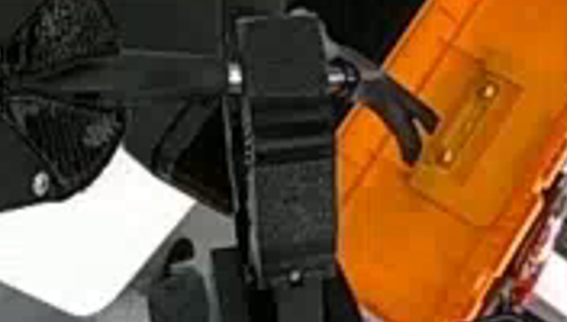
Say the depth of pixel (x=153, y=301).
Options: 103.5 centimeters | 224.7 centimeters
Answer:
224.7 centimeters
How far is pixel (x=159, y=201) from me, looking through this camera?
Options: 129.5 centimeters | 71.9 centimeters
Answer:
71.9 centimeters
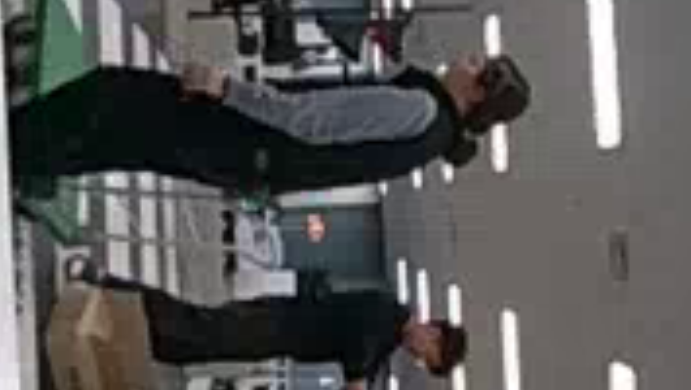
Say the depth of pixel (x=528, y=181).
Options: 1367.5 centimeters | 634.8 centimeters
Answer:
634.8 centimeters
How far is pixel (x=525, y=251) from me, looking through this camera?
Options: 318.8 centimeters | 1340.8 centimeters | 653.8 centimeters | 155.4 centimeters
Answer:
653.8 centimeters
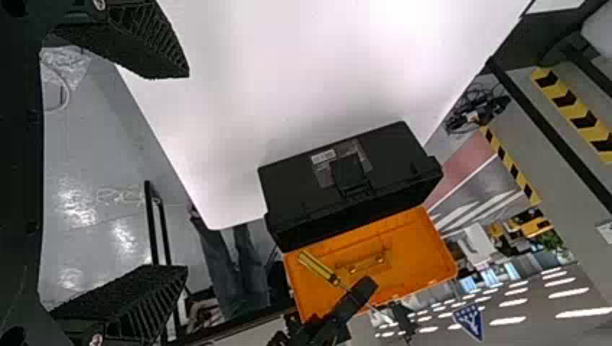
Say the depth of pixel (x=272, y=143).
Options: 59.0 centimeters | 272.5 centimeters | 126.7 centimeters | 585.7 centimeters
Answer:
59.0 centimeters
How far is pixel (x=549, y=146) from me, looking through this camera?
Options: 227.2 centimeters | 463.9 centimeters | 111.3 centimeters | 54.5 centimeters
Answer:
227.2 centimeters
